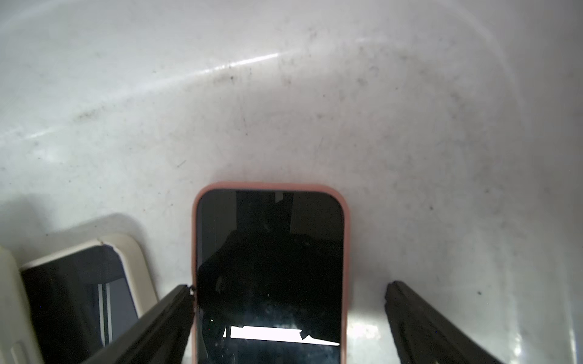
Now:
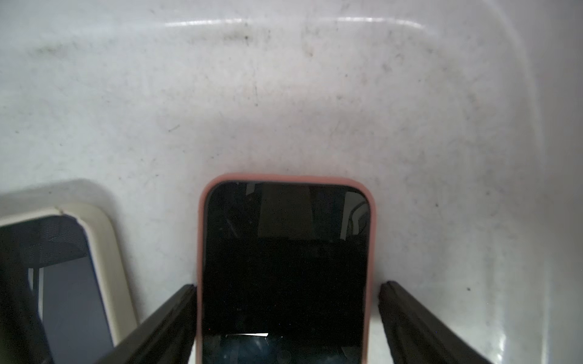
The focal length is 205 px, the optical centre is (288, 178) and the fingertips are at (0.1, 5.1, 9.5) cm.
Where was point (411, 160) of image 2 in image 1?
[398, 166]
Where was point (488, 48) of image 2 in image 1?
[462, 48]
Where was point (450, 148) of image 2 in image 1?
[438, 149]
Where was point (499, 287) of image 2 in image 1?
[513, 290]
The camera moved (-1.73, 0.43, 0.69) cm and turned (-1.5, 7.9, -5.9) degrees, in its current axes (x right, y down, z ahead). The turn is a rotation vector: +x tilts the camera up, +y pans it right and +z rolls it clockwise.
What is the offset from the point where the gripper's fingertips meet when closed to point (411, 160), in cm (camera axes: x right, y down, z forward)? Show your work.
Match in image 1: (398, 166)
Lens distortion: small
Corrected for the turn = (398, 166) rotated by (1.5, -7.9, 5.9) degrees = (365, 171)
Shift in x = 365 − 411 = -46 px
Pixels from centre = 365 − 288 = 77 px
Depth = (focal length × move right − pixels from centre × move ahead) / shift = (205 × (-1.73) − 77 × 0.69) / (-46) = (-354.65 − 53.13) / (-46) = -407.78 / (-46) = 8.9 cm
Right of the camera = (x − centre x) × depth / focal length = (411 − 288) × 8.9 / 205 = 5.3 cm
Down from the camera = (y − centre y) × depth / focal length = (160 − 178) × 8.9 / 205 = -0.8 cm
Offset = (right, down, depth) − fingertips = (5.3, -0.8, 8.9) − (0.1, 5.1, 9.5) = (5.2, -5.9, -0.6) cm
Between the fingers? no
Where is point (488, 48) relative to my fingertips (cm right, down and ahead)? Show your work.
Match in image 1: (462, 48)
Lens distortion: small
Corrected for the turn = (462, 48) rotated by (1.5, -7.9, 5.9) degrees = (431, 70)
Shift in x = 431 − 488 = -57 px
Pixels from centre = 431 − 288 = 143 px
Depth = (focal length × move right − pixels from centre × move ahead) / shift = (205 × (-1.73) − 143 × 0.69) / (-57) = (-354.65 − 98.67) / (-57) = -453.32 / (-57) = 8.0 cm
Right of the camera ≈ 7.8 cm
Down from the camera ≈ -4.7 cm
Offset = (right, down, depth) − fingertips = (7.8, -4.7, 8.0) − (0.1, 5.1, 9.5) = (7.7, -9.8, -1.5) cm
Between the fingers? no
